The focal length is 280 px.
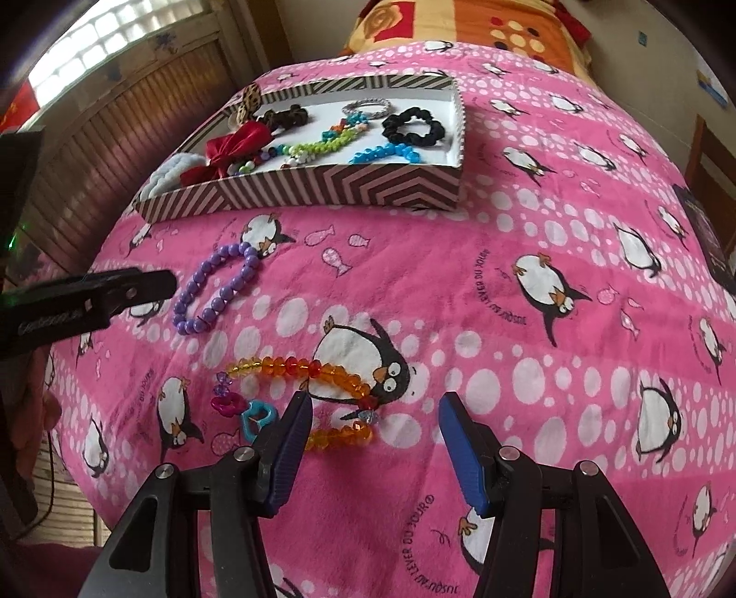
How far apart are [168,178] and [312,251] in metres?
0.204

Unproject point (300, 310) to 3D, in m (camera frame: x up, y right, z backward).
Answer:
(0.009, -0.039, -0.155)

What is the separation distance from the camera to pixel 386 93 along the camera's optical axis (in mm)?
263

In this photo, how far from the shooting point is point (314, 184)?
169 millimetres

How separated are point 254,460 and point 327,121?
33.0cm

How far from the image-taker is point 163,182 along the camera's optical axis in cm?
20.4

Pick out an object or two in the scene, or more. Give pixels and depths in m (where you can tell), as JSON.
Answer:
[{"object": "box", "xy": [368, 183], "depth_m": 0.163}, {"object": "orange bead bracelet", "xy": [318, 373]}, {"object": "orange patterned pillow", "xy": [483, 27]}]

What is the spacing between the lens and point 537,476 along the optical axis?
0.062m

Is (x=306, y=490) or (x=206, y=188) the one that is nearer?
(x=306, y=490)

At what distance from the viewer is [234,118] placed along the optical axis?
1.002 ft

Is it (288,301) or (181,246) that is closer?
(288,301)

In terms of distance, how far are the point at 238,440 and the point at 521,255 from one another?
0.191 meters

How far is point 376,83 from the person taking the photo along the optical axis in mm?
252

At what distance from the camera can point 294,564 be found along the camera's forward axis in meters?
0.095

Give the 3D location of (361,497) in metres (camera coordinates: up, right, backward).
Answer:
(-0.076, -0.004, -0.109)

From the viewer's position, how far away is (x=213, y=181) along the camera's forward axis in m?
0.173

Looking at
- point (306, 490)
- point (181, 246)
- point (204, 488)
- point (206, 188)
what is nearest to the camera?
point (204, 488)

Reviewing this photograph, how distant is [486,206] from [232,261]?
0.183 m
